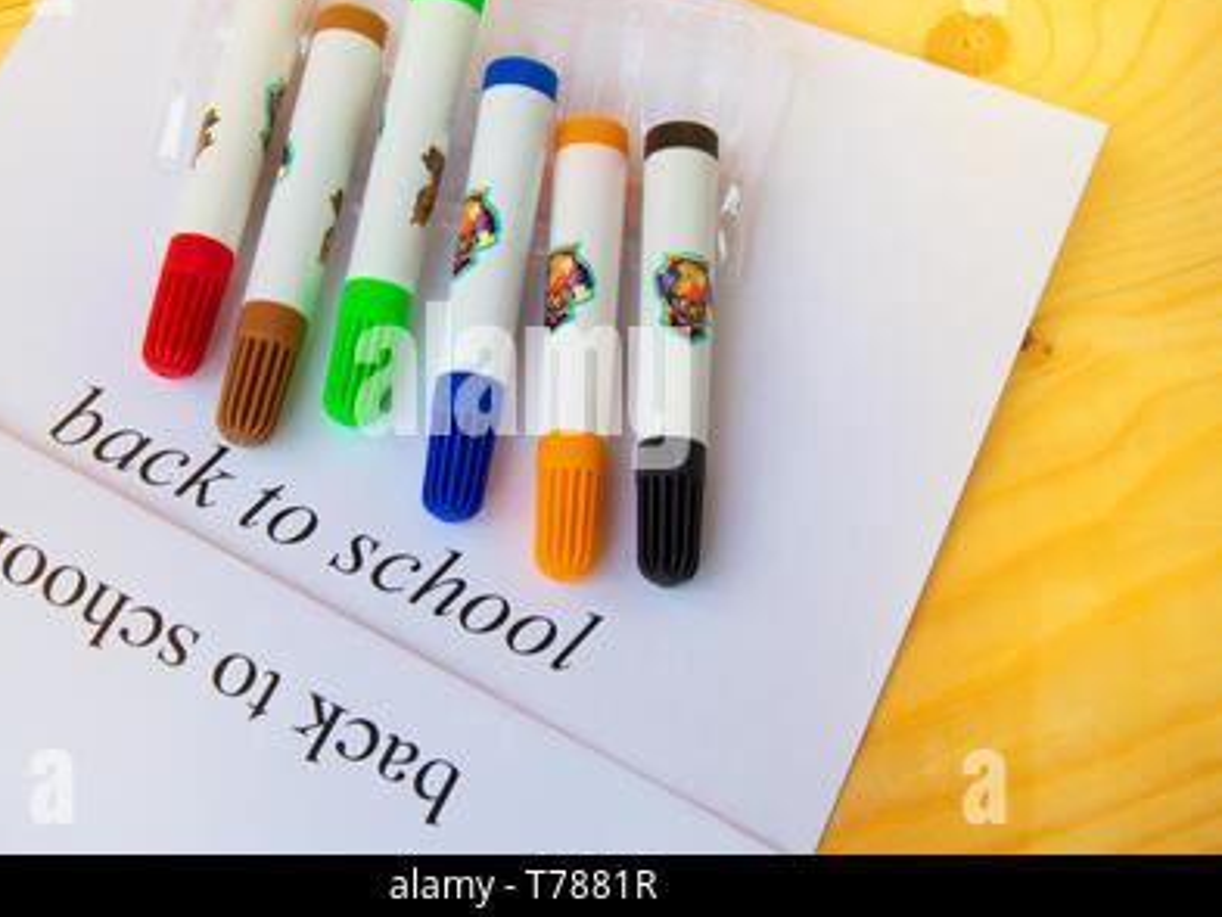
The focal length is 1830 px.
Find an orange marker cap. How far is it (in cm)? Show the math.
Position in the image: (570, 505)
Edge pixels: (564, 579), (573, 433)
Apparent size = sqrt((573 - 564)**2 + (579 - 433)**2) = 146 px
Actual size ~ 2.8 cm
Distance = focal length * actual size / apparent size = 1830 * 2.8 / 146 = 35.1 cm
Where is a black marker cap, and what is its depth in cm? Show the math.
Position in the image: (670, 508)
Edge pixels: (670, 439), (670, 585)
Apparent size = 585 - 439 = 146 px
Actual size ~ 2.8 cm
Distance = focal length * actual size / apparent size = 1830 * 2.8 / 146 = 35.1 cm
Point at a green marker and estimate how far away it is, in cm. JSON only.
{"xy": [402, 194], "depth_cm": 36.8}
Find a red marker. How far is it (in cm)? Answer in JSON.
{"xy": [228, 160], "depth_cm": 37.6}
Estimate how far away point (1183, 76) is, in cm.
40.7
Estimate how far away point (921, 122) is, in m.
0.402
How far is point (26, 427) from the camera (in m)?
0.367
